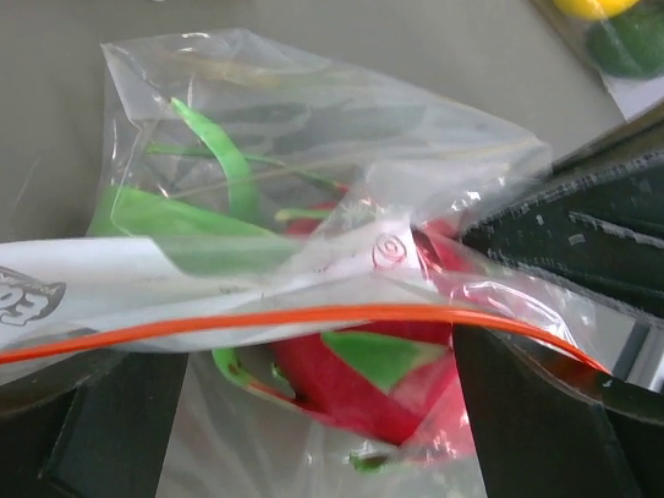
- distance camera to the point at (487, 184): 15 cm
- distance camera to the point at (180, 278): 11 cm
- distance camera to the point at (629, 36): 40 cm
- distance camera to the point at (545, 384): 9 cm
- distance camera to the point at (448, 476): 26 cm
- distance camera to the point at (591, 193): 14 cm
